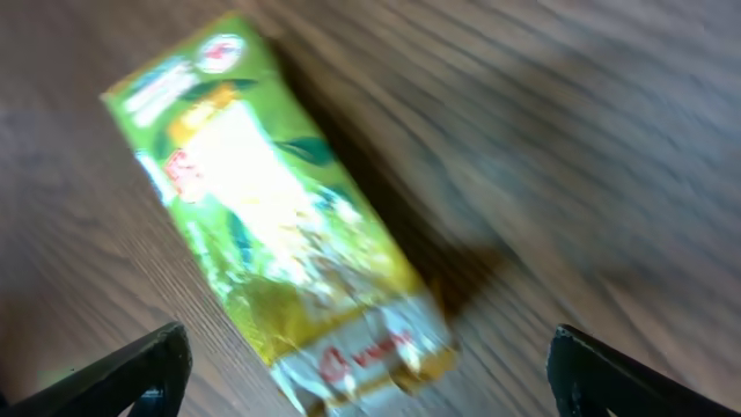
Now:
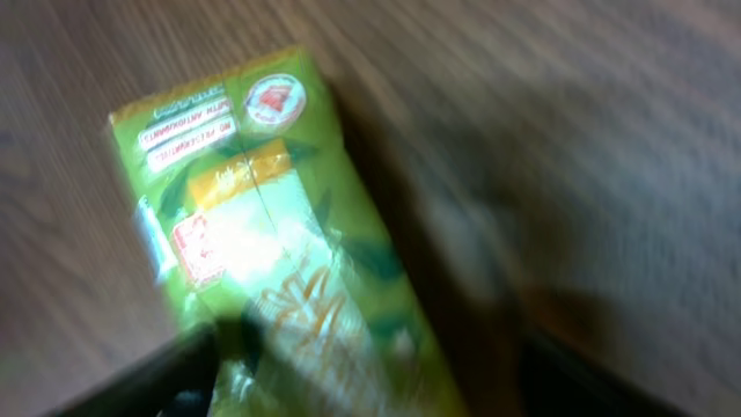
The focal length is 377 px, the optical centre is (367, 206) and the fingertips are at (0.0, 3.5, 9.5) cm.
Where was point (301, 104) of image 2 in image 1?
[240, 52]
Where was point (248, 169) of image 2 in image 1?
[207, 108]
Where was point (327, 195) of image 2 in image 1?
[271, 113]
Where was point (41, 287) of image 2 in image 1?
[92, 273]
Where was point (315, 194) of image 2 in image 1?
[261, 113]
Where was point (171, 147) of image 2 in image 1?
[151, 107]
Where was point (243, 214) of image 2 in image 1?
[212, 140]
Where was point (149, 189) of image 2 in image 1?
[143, 142]
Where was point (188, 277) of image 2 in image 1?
[186, 202]
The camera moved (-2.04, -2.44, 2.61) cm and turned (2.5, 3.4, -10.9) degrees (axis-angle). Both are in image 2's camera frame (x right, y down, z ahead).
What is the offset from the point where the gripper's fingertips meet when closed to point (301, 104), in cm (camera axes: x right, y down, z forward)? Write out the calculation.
In image 1: (240, 52)
Lens distortion: small
Corrected for the turn = (240, 52) rotated by (-2.5, -3.4, 10.9) degrees = (247, 45)
Disparity in y = 45 - 104 = -59 px
Pixels from centre = 45 - 206 = -161 px
Depth = (focal length · move down - pixels from centre · move ahead) / disparity = (377 · (-2.44) - (-161) · 2.61) / (-59) = (-919.88 - (-420.21)) / (-59) = -499.67 / (-59) = 8.5 cm
Right of the camera = (x - centre x) · depth / focal length = (301 - 367) · 8.5 / 377 = -1.5 cm
Down from the camera = (y - centre y) · depth / focal length = (104 - 206) · 8.5 / 377 = -2.3 cm
From the fingertips = (right, down, depth) - fingertips = (-1.5, -2.3, 8.5) - (0.0, 3.5, 9.5) = (-1.5, -5.8, -1.0) cm
Between the fingers? no
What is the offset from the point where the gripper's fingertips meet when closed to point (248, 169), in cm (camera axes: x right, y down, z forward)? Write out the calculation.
In image 1: (207, 108)
Lens distortion: small
Corrected for the turn = (207, 108) rotated by (-2.5, -3.4, 10.9) degrees = (203, 92)
Disparity in y = 92 - 169 = -77 px
Pixels from centre = 92 - 206 = -114 px
Depth = (focal length · move down - pixels from centre · move ahead) / disparity = (377 · (-2.44) - (-114) · 2.61) / (-77) = (-919.88 - (-297.54)) / (-77) = -622.34 / (-77) = 8.1 cm
Right of the camera = (x - centre x) · depth / focal length = (248 - 367) · 8.1 / 377 = -2.6 cm
Down from the camera = (y - centre y) · depth / focal length = (169 - 206) · 8.1 / 377 = -0.8 cm
From the fingertips = (right, down, depth) - fingertips = (-2.6, -0.8, 8.1) - (0.0, 3.5, 9.5) = (-2.6, -4.3, -1.4) cm
Between the fingers? no
